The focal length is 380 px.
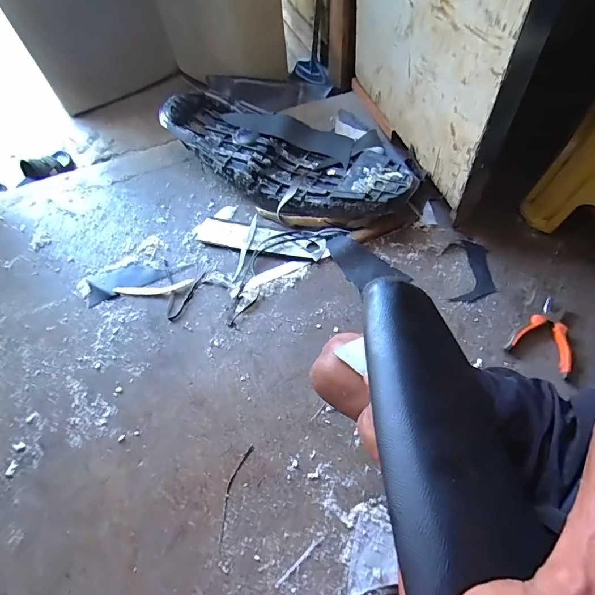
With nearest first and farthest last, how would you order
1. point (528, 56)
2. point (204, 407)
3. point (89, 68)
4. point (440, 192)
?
point (528, 56) → point (204, 407) → point (440, 192) → point (89, 68)

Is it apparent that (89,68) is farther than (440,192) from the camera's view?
Yes

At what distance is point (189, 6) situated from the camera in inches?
45.55

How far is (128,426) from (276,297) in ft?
1.226

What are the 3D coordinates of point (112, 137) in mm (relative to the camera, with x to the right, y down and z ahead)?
(-642, -553, 1302)

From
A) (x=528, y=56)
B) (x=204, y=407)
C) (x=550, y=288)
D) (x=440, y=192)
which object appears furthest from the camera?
(x=440, y=192)

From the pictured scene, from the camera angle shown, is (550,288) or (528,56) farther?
(550,288)

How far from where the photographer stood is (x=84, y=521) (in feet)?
2.050

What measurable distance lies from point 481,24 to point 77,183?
3.218 ft

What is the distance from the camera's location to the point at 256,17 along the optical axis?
1122 mm

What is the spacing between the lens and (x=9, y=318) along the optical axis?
2.705 ft

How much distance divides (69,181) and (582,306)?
1.263m

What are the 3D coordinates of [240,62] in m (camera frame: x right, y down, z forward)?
(-0.193, -0.797, 1.274)

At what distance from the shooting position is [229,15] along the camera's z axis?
1142 mm

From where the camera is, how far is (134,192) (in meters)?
0.985

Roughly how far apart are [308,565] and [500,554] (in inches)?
16.10

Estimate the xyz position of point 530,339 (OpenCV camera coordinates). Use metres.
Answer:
(0.445, 0.079, 0.716)

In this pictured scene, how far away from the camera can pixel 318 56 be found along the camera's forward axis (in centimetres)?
118.4

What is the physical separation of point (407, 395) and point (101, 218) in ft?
2.990

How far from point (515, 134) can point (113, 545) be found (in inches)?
45.06

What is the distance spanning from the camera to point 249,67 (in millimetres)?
1277

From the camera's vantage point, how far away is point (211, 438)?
2.207ft

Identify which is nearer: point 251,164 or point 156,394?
point 156,394
